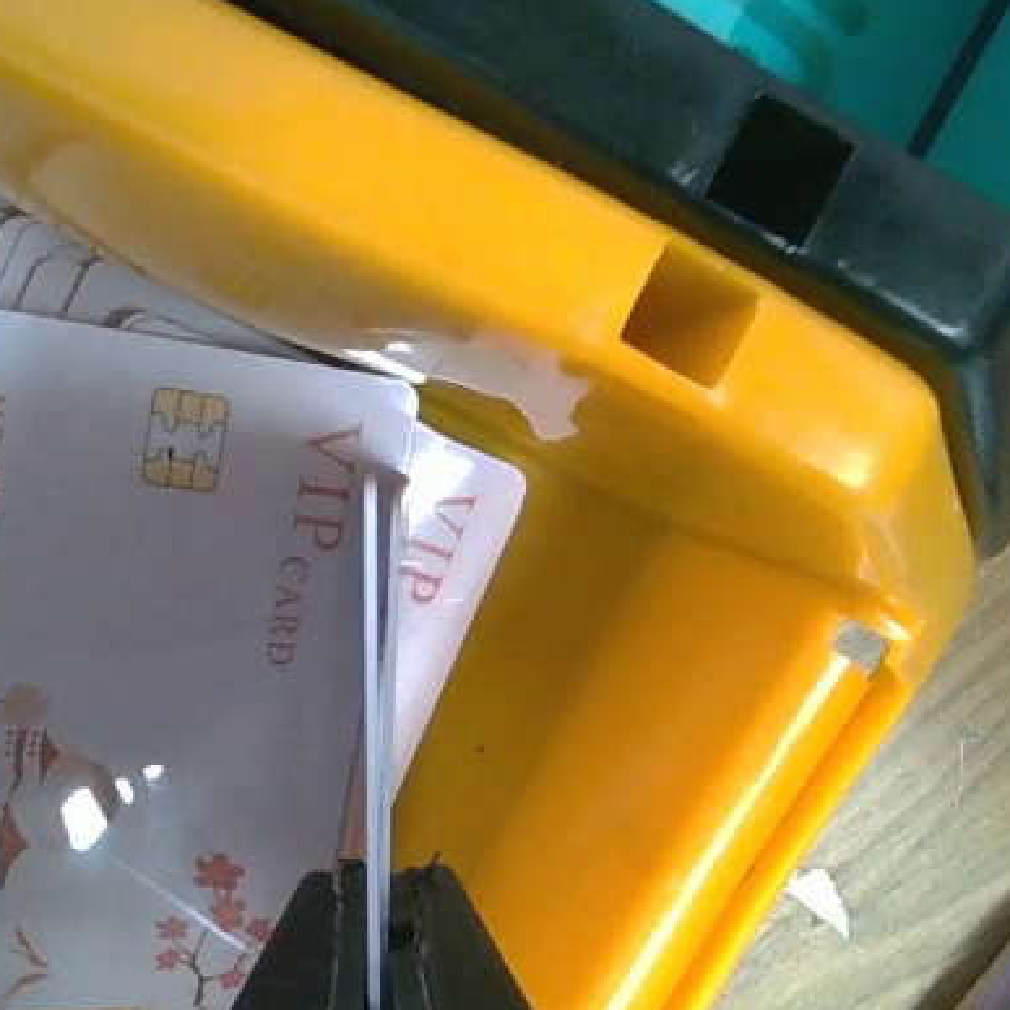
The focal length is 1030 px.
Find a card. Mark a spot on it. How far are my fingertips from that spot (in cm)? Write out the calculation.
Where the fingertips would meet: pixel (384, 934), depth ≈ 9.5 cm
Card: pixel (134, 711), depth ≈ 12.4 cm
Forward = object depth − fingertip depth = 12.4 − 9.5 = 2.9 cm
Right of the fingertips ≈ -3.0 cm
Down from the fingertips ≈ -1.7 cm
Straight-line distance = √(forward² + right² + down²) = √(2.9² + (-3.0)² + (-1.7)²) = 4.5 cm
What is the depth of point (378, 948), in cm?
7.9
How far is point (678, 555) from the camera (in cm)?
12.5
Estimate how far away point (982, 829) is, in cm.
15.3
